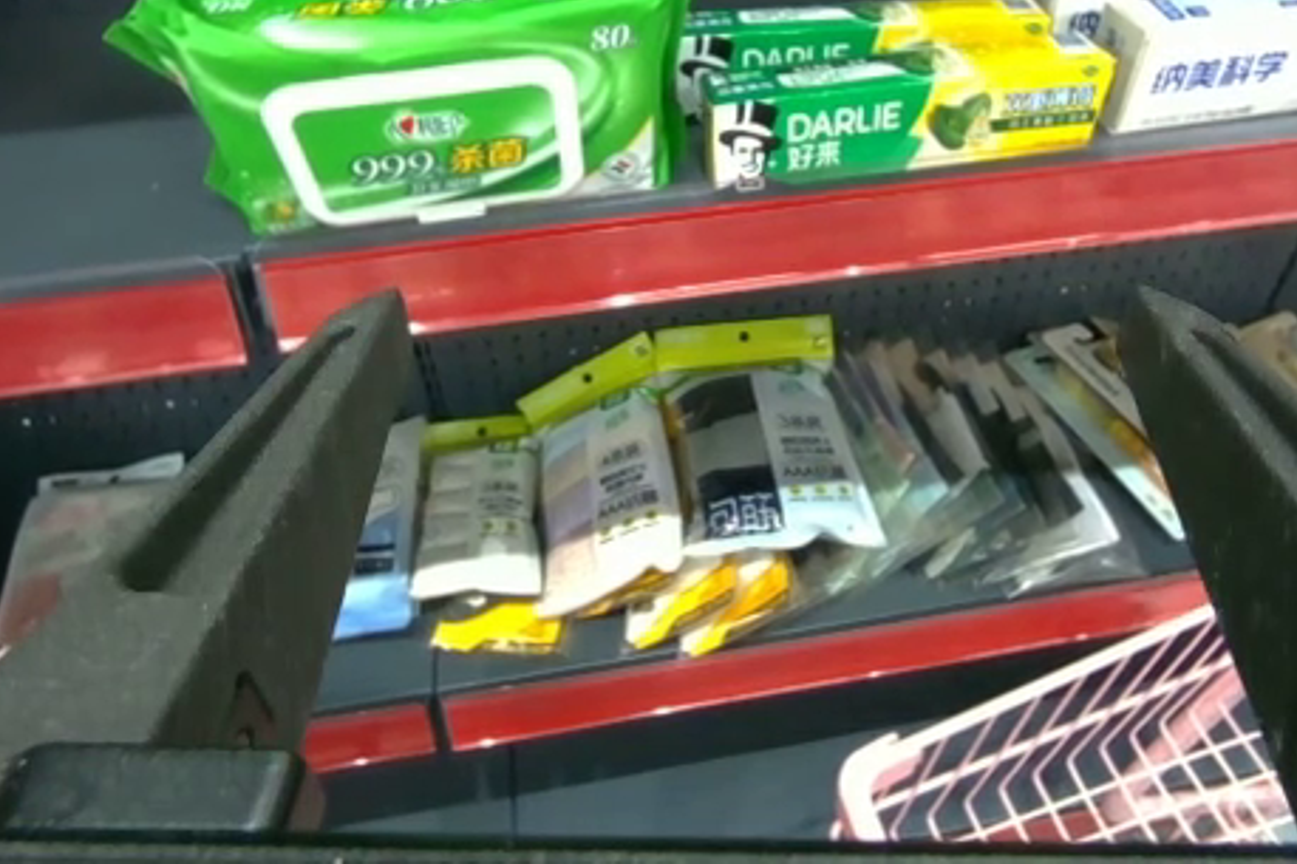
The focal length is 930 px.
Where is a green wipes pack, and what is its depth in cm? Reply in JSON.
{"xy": [429, 86], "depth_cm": 35.1}
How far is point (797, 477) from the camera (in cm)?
81.9
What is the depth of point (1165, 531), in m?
1.010
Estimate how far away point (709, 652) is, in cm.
82.3
